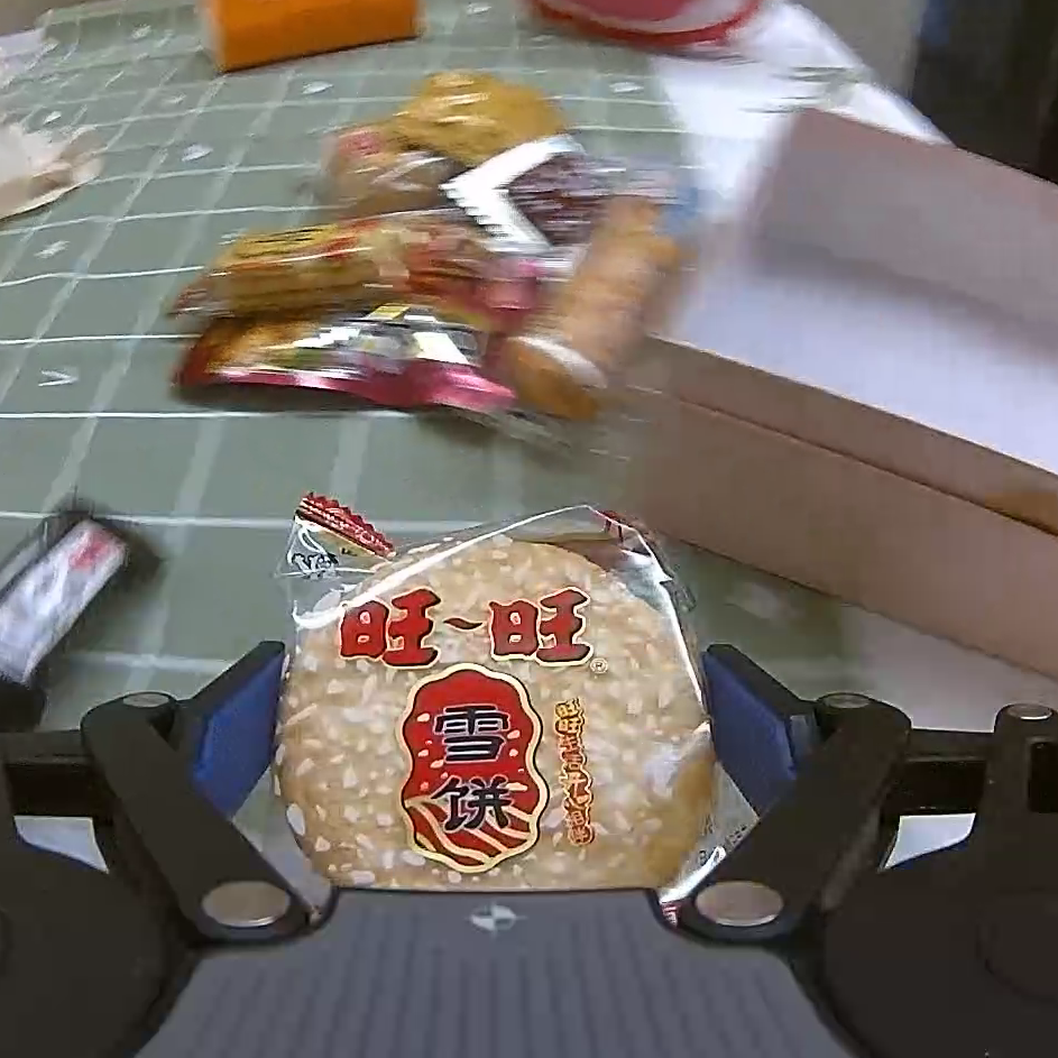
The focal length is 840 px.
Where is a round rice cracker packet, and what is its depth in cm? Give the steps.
Pixel: (491, 718)
Edges: (280, 714), (703, 709)
Apparent span = sqrt((703 - 280)^2 + (714 - 709)^2) = 423 px
Physical span: about 6.1 cm
Depth = focal length * physical span / apparent span = 840 * 6.1 / 423 = 12.1 cm
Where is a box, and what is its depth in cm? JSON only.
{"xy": [934, 388], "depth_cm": 29.4}
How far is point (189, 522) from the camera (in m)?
0.250
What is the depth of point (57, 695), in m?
0.207
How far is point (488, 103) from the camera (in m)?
0.375
